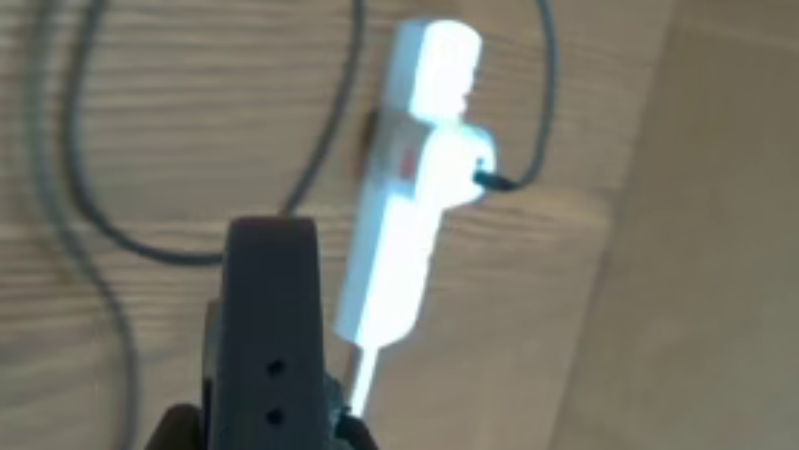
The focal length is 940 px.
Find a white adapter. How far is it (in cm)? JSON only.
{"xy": [428, 154], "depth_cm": 53.0}
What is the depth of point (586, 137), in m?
0.79
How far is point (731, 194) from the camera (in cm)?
82.0
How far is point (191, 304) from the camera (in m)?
0.50
